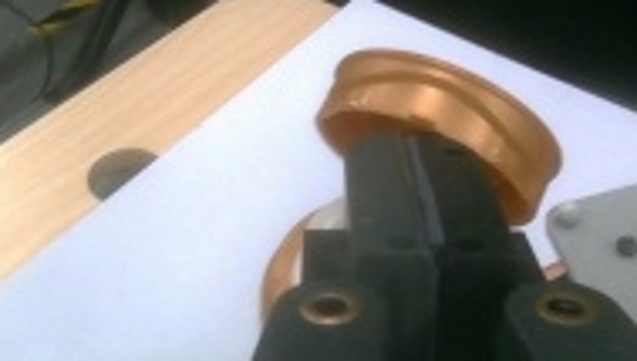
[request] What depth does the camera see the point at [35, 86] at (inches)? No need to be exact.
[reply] 59 in
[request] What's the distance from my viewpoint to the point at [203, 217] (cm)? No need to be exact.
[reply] 43 cm
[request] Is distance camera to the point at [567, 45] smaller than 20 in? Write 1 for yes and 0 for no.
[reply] 0
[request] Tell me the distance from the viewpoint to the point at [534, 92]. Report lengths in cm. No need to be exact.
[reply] 53 cm
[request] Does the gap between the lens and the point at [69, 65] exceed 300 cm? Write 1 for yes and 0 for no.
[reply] 0
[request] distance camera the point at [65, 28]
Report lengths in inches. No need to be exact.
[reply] 65 in
